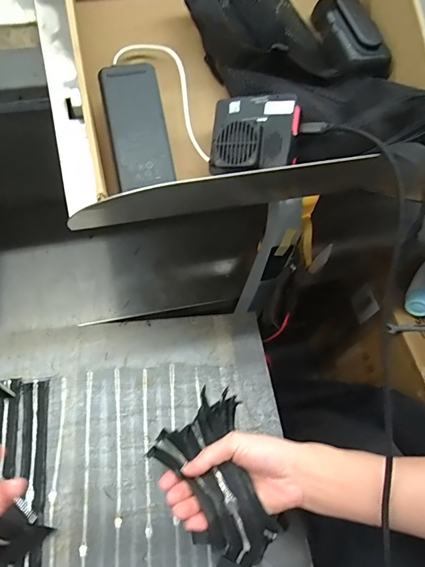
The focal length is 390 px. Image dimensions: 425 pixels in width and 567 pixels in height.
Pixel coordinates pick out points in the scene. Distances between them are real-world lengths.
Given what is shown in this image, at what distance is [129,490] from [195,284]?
0.434m

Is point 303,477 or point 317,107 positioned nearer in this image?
point 303,477

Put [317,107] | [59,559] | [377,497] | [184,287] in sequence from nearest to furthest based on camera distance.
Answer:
[377,497]
[317,107]
[59,559]
[184,287]

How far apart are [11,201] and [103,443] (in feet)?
1.892

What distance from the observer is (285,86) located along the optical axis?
40.2 cm

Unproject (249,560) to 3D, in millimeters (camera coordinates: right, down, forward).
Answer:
(42, 326, 459)

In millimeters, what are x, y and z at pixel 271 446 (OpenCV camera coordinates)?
(54, 152, 366)

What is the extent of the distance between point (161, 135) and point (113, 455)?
16.23 inches

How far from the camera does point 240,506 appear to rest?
0.353m

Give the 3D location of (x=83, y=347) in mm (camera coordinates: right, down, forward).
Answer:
(-195, 96, 567)

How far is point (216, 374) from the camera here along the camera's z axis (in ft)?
1.913

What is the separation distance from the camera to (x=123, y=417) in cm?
53.9

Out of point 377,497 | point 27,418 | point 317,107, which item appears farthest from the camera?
point 27,418

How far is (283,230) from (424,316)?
1.024 feet

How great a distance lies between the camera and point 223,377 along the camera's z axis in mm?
582

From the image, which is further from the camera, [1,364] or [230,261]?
[230,261]

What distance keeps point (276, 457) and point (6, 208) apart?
2.505 ft

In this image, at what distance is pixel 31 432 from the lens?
519 mm

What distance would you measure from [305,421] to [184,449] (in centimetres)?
20.0

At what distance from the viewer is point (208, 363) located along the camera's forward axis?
0.588 metres

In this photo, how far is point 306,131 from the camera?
0.357m

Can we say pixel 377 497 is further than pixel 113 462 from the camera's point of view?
No

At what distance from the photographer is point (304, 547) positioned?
496 millimetres
